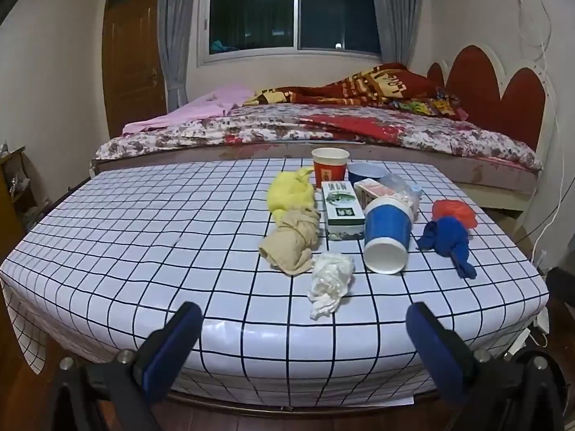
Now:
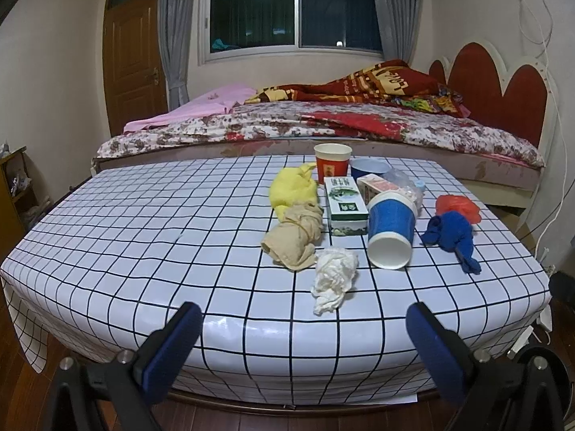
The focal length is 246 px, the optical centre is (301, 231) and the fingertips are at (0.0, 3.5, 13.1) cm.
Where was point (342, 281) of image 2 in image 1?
[337, 286]
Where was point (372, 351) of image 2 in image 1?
[368, 354]
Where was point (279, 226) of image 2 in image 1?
[276, 230]
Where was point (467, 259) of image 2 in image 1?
[463, 263]
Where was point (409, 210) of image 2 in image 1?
[405, 215]
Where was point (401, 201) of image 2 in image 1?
[397, 206]
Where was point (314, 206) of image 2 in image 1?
[310, 211]
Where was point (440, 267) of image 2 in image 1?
[435, 271]
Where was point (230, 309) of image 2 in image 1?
[228, 312]
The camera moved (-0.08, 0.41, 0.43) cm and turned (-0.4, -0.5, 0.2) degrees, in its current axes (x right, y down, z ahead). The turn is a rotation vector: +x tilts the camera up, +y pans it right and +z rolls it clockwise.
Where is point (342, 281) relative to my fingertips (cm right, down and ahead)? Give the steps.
Same point in image 1: (337, 286)
Lens distortion: small
Without the rotation = (337, 286) rotated by (0.4, 0.5, -0.2) degrees = (339, 284)
Parallax in x = 339 - 342 = -3 px, too small to triangulate
Estimated depth ≈ 23.7 cm
Right of the camera = (x - centre x) × depth / focal length = (342 - 301) × 23.7 / 246 = 3.9 cm
Down from the camera = (y - centre y) × depth / focal length = (281 - 231) × 23.7 / 246 = 4.8 cm
Offset = (right, down, depth) - fingertips = (3.9, 4.8, 23.7) - (0.0, 3.5, 13.1) = (3.9, 1.3, 10.6) cm
If I closed now, would that point be between the fingertips? no
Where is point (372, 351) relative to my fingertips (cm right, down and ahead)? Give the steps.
Same point in image 1: (368, 354)
Lens distortion: too large to triangulate
Estimated depth ≈ 21.5 cm
Right of the camera ≈ 7.0 cm
Down from the camera ≈ 11.8 cm
Offset = (right, down, depth) - fingertips = (7.0, 11.8, 21.5) - (0.0, 3.5, 13.1) = (7.0, 8.3, 8.4) cm
If I closed now, would that point be between the fingertips? no
